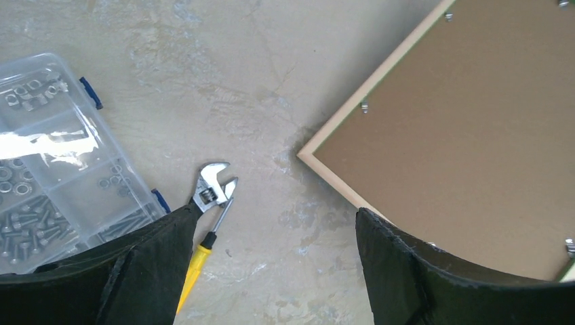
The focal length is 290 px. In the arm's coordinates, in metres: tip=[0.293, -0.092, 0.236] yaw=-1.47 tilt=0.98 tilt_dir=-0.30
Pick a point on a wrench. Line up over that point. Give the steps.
Wrench: pixel (211, 184)
Spot straight below the gripper: (188, 190)
Error right in the picture ≈ 0.024 m
Error up in the picture ≈ 0.007 m
Picture right, in the arm's axes = (cos(yaw), sin(yaw)) = (cos(-1.47), sin(-1.47)) = (0.101, -0.995)
Picture up, in the arm's axes = (-sin(yaw), cos(yaw)) = (0.995, 0.101)
Move = error right * picture right + error up * picture up = 0.024 * (0.101, -0.995) + 0.007 * (0.995, 0.101) = (0.009, -0.023) m
New position = tip + move = (0.293, -0.092) + (0.009, -0.023) = (0.302, -0.115) m
Distance to move = sqrt(0.009^2 + (-0.023)^2) = 0.025 m
Lined up to begin with (within 0.02 m)? 0.025 >= 0.02, so no
